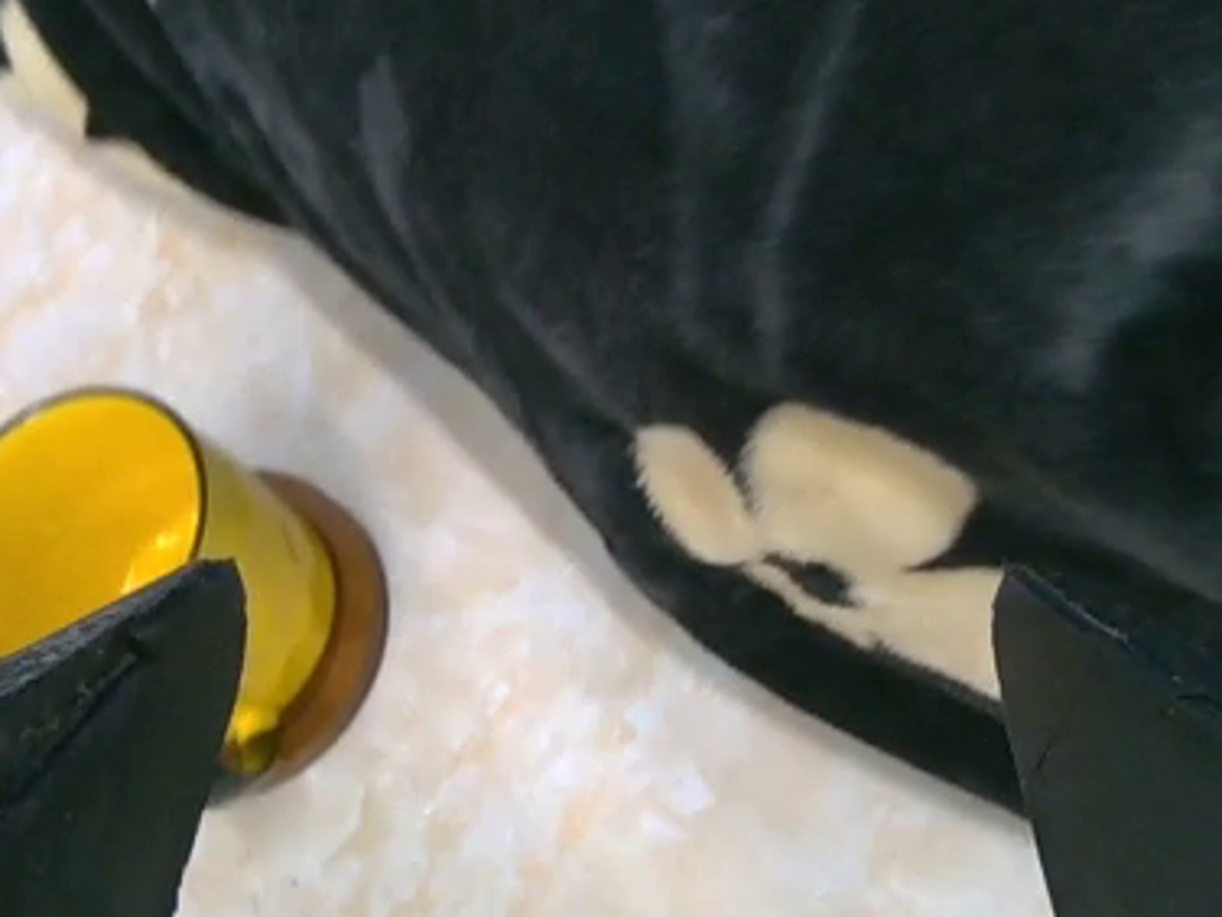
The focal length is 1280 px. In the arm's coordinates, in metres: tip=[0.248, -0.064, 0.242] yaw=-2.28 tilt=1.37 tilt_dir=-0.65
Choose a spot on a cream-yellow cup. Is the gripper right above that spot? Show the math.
Cream-yellow cup: pixel (89, 499)
Going straight down, the gripper lands at: (855, 888)
Gap right in the image ≈ -0.212 m
Gap up in the image ≈ 0.108 m
Image right, in the arm's axes = (cos(yaw), sin(yaw)) = (cos(-2.28), sin(-2.28)) = (-0.651, -0.759)
Image up, in the arm's axes = (-sin(yaw), cos(yaw)) = (0.759, -0.651)
Move = gap right * image right + gap up * image up = -0.212 * (-0.651, -0.759) + 0.108 * (0.759, -0.651) = (0.220, 0.091) m
Goal = tip + move = (0.248, -0.064) + (0.220, 0.091) = (0.468, 0.027) m
Distance to move = sqrt(0.220^2 + 0.091^2) = 0.238 m
Lined up (within 0.02 m)? 0.238 >= 0.02, so no
